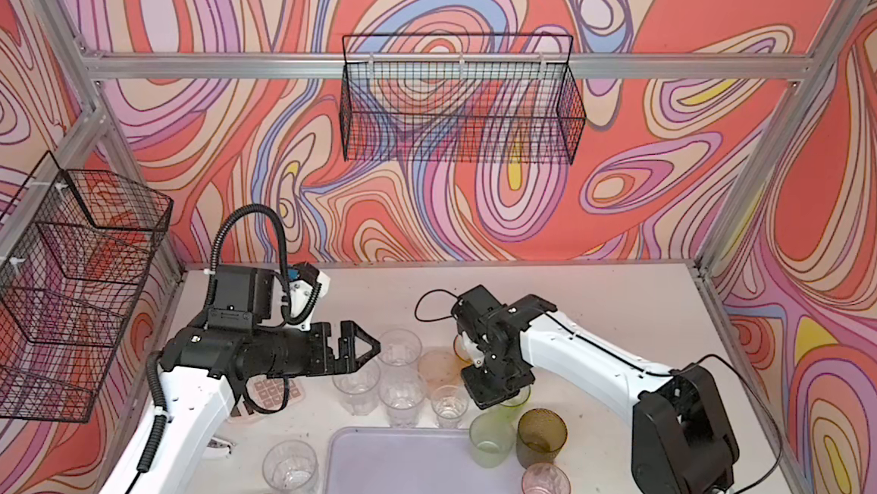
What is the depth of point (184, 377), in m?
0.53
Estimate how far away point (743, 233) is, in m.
1.15
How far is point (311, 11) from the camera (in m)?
0.88
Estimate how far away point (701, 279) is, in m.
1.25
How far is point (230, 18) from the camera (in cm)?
87.5
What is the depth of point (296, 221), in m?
1.18
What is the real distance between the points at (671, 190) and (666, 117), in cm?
16.7
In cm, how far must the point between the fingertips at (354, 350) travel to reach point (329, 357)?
10.1
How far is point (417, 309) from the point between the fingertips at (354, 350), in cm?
11.2
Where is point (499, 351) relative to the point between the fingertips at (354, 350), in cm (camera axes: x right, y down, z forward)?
19.4, -0.2, -7.3
